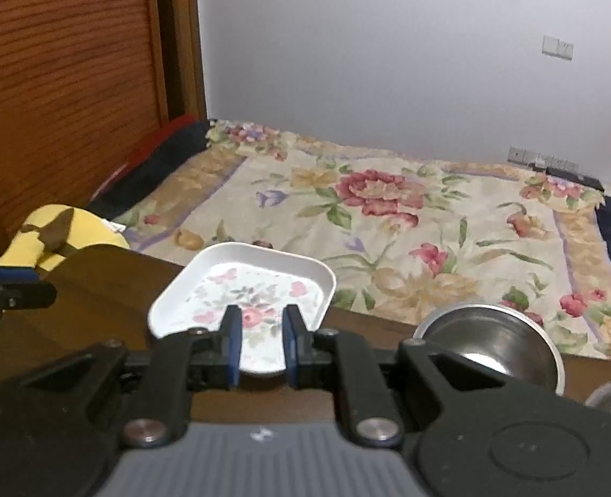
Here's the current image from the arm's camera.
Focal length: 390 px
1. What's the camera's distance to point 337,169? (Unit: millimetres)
1226 millimetres
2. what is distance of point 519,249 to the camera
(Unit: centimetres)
88.3 centimetres
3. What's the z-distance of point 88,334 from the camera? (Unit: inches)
13.1 inches
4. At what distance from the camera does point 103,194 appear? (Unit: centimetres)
96.4 centimetres
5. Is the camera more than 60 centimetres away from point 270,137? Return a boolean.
true
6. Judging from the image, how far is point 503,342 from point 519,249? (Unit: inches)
27.5 inches
